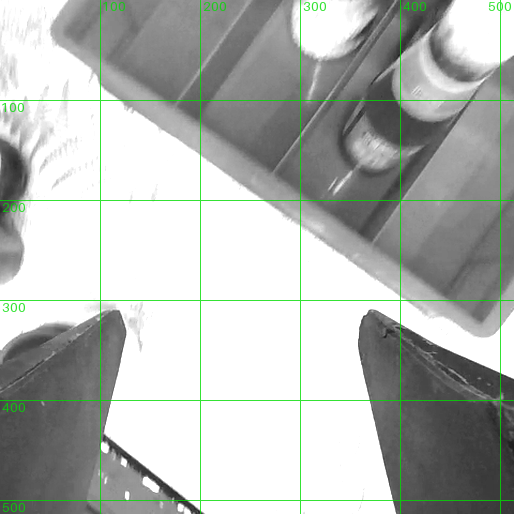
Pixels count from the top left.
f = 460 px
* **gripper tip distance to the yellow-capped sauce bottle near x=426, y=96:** 156 mm.
